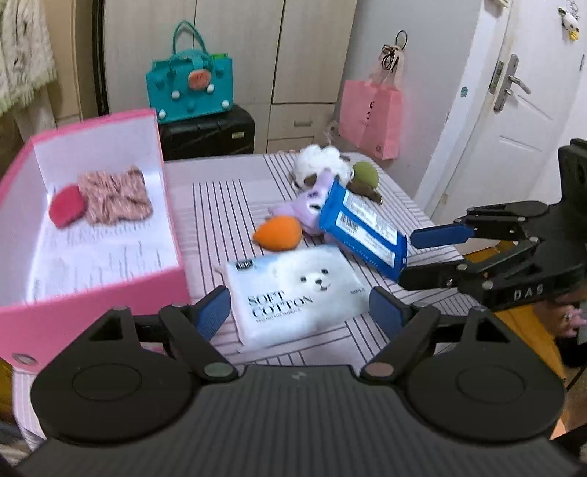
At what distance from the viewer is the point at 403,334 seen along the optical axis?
0.078 meters

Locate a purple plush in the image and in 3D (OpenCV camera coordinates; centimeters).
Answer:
[304,209], at (1.0, -2.1, 33.0)

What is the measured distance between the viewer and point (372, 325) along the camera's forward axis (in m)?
0.260

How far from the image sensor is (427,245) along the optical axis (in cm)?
22.8

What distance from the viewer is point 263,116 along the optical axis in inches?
46.55

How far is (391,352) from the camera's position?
0.221 feet

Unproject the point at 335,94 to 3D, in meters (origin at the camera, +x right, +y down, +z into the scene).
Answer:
(0.196, -0.659, 1.245)

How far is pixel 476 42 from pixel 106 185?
3.156 ft

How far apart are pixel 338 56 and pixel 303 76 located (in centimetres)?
20.6

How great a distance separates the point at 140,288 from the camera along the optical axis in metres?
0.139

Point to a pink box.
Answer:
[92, 315]

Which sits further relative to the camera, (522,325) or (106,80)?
(522,325)

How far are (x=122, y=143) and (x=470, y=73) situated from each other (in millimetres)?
904

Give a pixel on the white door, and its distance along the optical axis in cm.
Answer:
(513,110), 70.9 cm

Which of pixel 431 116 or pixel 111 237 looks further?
pixel 431 116

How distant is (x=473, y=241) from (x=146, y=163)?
60.22 inches

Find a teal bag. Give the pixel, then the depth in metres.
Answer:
[189,84], 0.758 metres

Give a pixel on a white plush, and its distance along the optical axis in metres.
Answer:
(321, 165), 0.372 metres

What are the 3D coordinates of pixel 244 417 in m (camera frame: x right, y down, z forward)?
(-0.010, 0.038, 0.044)

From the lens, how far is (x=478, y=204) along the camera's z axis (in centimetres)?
105.2

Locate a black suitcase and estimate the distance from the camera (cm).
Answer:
(209,135), 88.8 cm

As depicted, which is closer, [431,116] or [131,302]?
[131,302]

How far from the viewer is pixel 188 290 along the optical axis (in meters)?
0.162
